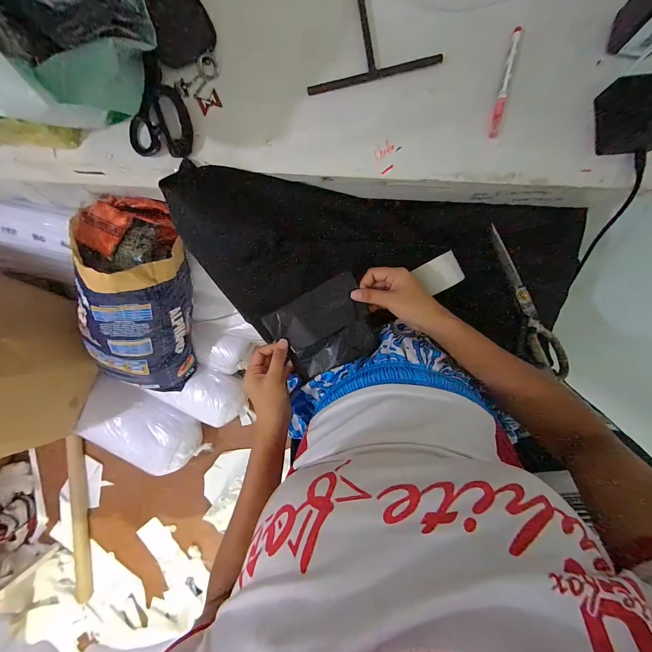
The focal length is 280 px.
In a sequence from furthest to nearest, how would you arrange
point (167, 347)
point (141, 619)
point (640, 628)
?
point (141, 619)
point (167, 347)
point (640, 628)

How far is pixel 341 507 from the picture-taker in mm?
188

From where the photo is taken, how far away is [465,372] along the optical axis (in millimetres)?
363

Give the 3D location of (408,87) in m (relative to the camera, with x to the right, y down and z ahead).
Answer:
(0.110, -0.318, 0.368)

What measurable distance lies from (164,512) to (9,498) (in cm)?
71.6

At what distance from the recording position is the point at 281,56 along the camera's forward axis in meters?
0.381

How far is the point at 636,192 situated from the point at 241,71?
0.565m

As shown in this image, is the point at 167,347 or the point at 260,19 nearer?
the point at 260,19

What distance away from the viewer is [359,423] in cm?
29.9

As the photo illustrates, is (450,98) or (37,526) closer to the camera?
(450,98)

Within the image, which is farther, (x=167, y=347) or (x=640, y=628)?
(x=167, y=347)

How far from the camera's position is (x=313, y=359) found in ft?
1.298

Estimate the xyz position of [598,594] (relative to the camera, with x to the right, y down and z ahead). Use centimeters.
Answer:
(13.1, 12.9, 13.2)

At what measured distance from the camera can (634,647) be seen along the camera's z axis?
119 mm

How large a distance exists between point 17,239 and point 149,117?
2.855ft

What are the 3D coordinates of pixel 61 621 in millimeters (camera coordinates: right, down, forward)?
(-1268, 1416, 1318)

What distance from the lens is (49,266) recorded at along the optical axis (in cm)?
93.3

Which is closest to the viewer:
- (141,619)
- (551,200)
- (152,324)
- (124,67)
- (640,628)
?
(640,628)

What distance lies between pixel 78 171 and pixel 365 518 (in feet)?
2.044

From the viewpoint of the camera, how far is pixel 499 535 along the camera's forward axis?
0.167m

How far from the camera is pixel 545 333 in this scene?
1.333ft

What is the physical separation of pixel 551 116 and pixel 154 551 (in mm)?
2047

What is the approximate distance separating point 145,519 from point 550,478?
5.668 feet
